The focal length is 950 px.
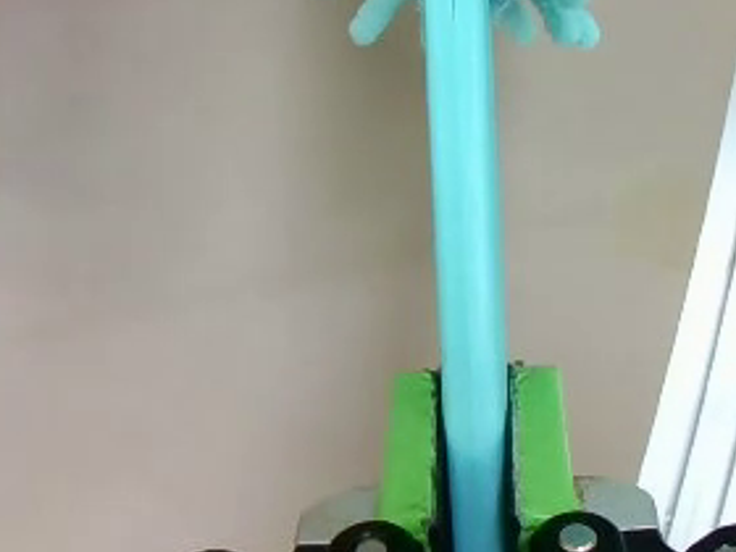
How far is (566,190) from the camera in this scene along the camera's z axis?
40.7 centimetres

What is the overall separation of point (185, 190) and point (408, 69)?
110 mm

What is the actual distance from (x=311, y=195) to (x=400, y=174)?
3.9cm

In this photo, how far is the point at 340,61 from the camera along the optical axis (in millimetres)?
407

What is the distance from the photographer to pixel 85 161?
0.396 meters

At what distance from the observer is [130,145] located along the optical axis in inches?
15.67

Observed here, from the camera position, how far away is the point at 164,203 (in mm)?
397

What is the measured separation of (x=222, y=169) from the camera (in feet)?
1.311

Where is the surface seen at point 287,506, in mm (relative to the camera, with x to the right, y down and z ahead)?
(-33, 96, 389)

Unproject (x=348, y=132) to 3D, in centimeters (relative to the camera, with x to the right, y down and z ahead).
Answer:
(-0.9, -6.1, 40.4)

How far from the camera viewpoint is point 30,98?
15.63 inches

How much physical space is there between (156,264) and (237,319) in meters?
0.041

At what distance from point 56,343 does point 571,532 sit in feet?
1.048

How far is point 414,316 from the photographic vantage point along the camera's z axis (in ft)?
1.308

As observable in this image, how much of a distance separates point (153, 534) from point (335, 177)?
169 millimetres

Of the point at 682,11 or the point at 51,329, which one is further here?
the point at 682,11

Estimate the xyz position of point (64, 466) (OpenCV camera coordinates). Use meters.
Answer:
(-0.127, 0.082, 0.385)

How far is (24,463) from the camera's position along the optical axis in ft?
1.259
